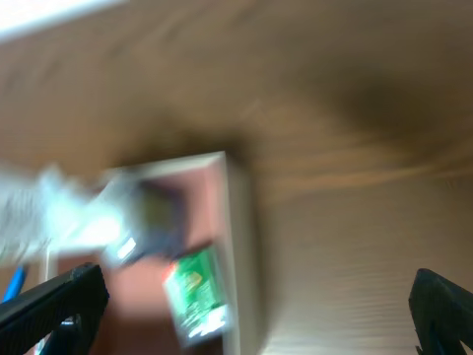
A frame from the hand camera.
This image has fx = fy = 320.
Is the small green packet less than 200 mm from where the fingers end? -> No
